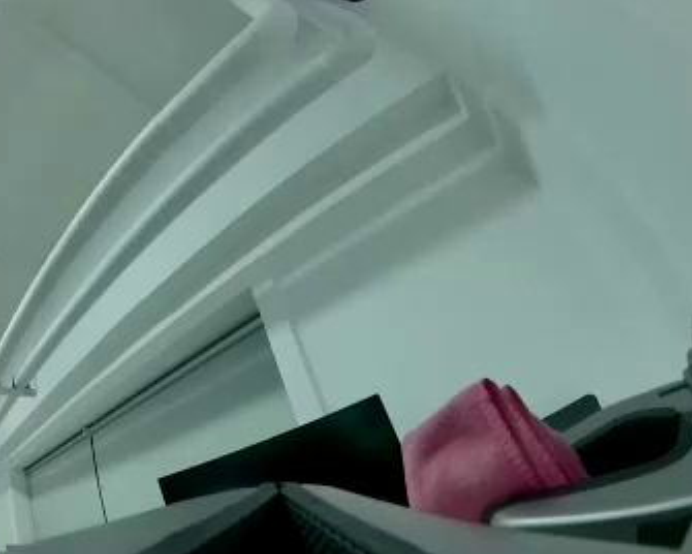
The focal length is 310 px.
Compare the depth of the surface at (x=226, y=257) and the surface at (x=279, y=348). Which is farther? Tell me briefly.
My answer is the surface at (x=226, y=257).
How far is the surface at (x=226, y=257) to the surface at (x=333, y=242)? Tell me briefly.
Somewhere around 43.4 centimetres.
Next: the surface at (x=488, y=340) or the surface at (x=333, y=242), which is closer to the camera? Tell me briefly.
The surface at (x=488, y=340) is nearer the lens.
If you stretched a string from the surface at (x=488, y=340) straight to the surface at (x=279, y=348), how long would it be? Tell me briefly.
Close to 64.2 centimetres.
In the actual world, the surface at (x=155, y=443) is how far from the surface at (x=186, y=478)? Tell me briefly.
Looks like 102.2 centimetres.
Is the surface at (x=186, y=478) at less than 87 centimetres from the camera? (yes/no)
Yes
